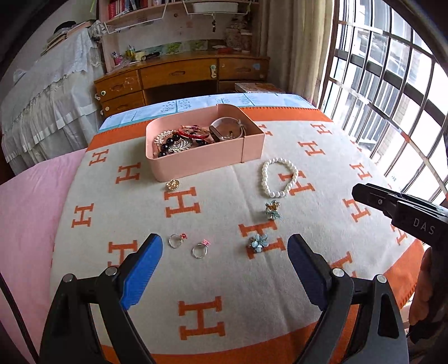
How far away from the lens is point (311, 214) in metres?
0.210

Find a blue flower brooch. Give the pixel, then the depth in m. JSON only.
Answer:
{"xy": [258, 243], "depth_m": 0.186}

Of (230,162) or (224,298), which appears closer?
(224,298)

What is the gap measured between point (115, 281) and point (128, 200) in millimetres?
188

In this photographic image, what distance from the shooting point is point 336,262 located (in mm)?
165

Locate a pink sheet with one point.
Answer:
(25, 224)

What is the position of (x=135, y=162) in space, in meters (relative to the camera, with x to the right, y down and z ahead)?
(-0.156, -0.049, 0.277)

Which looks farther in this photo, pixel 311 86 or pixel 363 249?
pixel 311 86

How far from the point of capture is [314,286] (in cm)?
6.7

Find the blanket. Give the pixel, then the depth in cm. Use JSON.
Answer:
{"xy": [224, 280], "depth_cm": 16.2}

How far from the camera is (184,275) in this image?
165 mm

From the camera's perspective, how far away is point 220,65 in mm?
859

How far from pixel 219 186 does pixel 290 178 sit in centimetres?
11.0

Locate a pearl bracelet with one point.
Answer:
[264, 176]

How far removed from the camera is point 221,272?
6.60 inches

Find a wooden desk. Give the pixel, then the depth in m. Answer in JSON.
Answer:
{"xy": [179, 73], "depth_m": 0.857}

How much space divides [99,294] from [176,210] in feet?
0.548

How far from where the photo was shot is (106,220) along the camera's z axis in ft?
0.670

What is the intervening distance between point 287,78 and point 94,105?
1306 mm

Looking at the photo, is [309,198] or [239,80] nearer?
[309,198]

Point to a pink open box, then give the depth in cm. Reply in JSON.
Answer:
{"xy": [196, 163], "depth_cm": 24.3}

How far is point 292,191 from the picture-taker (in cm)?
23.6

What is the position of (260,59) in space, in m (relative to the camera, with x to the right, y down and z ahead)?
(0.236, -0.826, 0.846)
